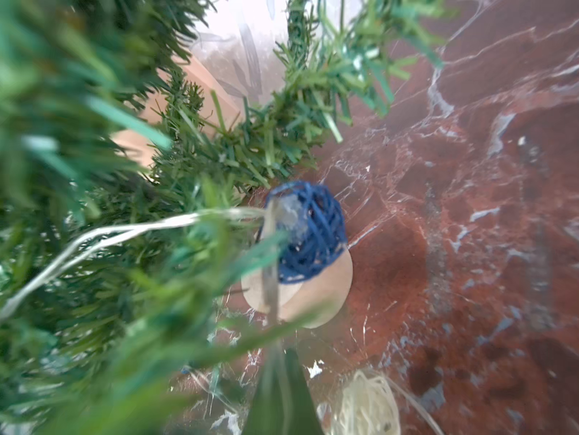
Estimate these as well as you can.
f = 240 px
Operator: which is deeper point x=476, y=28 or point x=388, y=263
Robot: point x=476, y=28
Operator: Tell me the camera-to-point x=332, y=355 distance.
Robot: about 178 mm
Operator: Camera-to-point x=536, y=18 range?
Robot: about 186 mm
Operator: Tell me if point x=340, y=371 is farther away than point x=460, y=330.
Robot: yes
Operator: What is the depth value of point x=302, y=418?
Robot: about 62 mm
